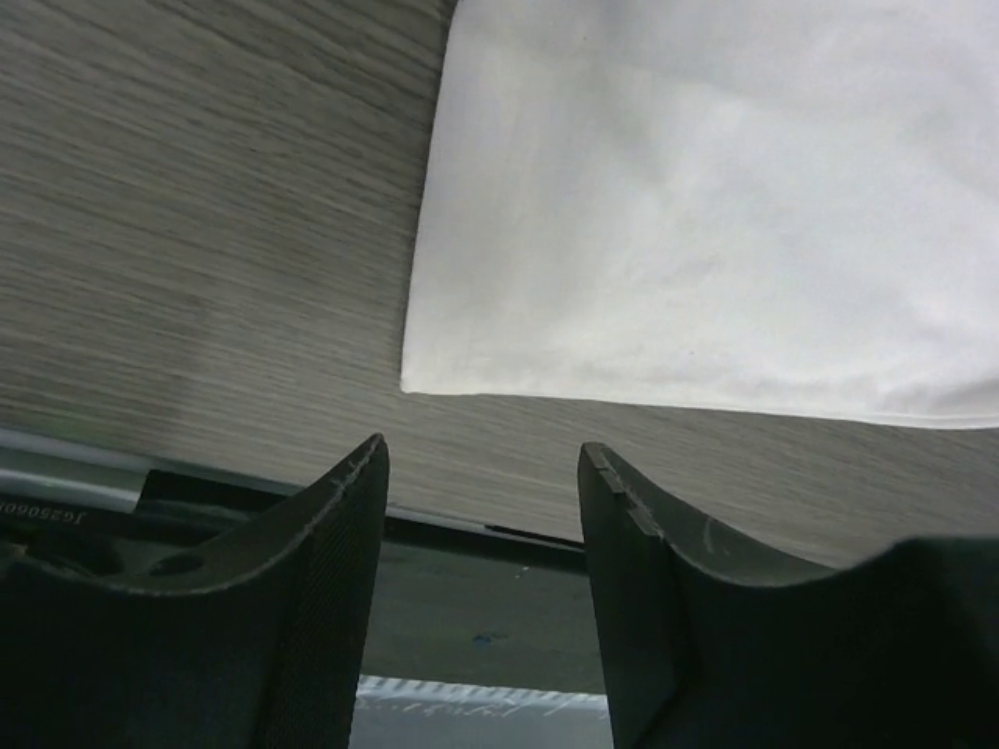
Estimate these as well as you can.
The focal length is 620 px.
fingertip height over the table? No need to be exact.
I'd estimate 45 millimeters.
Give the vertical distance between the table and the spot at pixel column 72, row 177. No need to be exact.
Its height is 0 millimeters.
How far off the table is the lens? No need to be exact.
It's 147 millimeters up.
